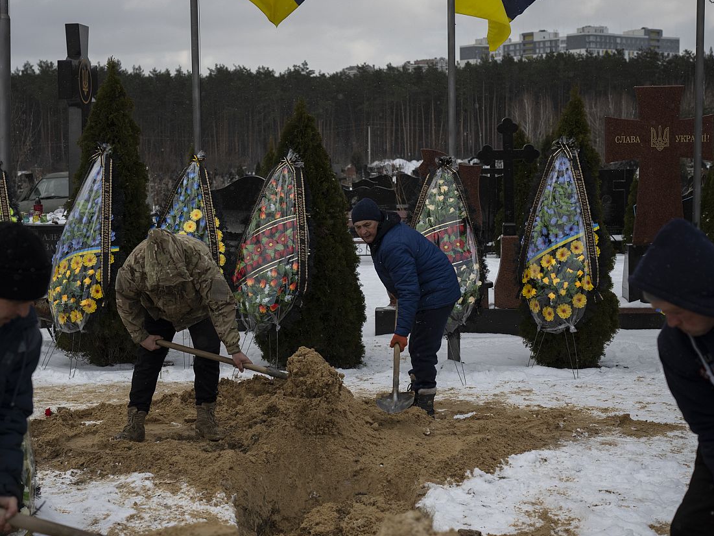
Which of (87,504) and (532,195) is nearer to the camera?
(87,504)

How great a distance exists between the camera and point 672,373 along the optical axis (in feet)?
9.59

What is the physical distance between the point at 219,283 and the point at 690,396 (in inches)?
135

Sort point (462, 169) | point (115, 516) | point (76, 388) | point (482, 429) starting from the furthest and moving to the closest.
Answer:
1. point (462, 169)
2. point (76, 388)
3. point (482, 429)
4. point (115, 516)

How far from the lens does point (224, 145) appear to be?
165 ft

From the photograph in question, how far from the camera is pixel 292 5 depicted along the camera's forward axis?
9.29 meters

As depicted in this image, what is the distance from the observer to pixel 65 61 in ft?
31.5

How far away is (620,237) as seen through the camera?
2018cm

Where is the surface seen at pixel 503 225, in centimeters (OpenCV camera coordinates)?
(167, -49, 967)

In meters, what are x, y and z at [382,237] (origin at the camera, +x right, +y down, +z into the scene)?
(0.20, -0.24, 6.47)

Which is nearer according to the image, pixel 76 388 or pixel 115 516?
pixel 115 516

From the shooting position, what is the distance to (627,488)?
4902mm

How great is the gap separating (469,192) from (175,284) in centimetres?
1220

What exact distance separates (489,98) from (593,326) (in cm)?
4716

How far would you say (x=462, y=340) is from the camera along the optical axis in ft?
35.2

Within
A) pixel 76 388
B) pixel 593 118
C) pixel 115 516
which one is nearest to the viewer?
pixel 115 516

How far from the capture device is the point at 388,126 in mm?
54105

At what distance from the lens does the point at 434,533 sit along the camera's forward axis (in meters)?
3.09

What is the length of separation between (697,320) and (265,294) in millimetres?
5597

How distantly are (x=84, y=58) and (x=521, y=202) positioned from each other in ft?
23.5

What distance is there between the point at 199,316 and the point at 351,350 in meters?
3.05

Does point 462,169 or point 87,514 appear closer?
point 87,514

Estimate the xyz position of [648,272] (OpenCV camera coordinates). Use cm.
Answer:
(92, 1, 270)
